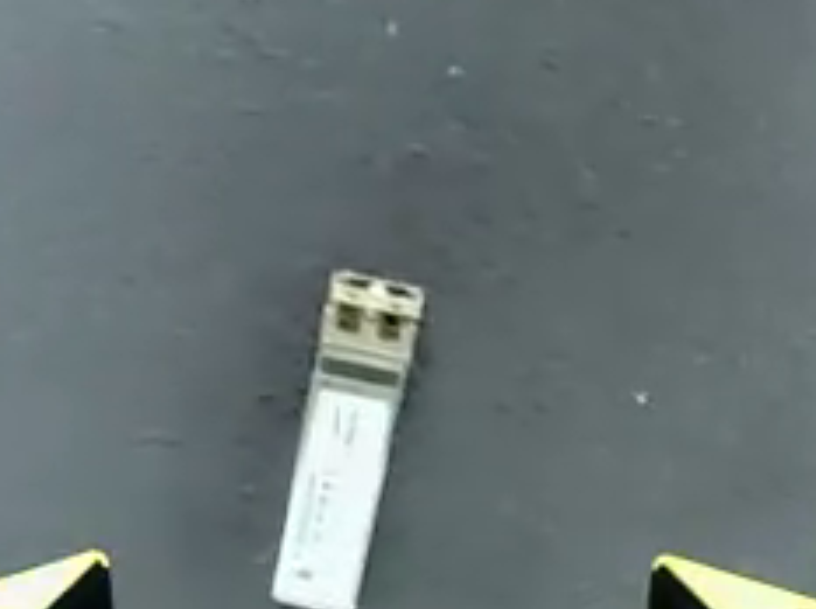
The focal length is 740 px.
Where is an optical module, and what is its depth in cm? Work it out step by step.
Pixel: (344, 446)
Endpoints: (300, 435), (389, 454)
Size in pixels = sqrt((389 - 300)^2 + (454 - 435)^2) = 91 px
Real size: about 1.4 cm
Depth = focal length * real size / size in pixels = 740 * 1.4 / 91 = 11.4 cm
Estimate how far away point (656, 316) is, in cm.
11.3
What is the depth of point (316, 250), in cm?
11.6
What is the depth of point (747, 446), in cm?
11.3
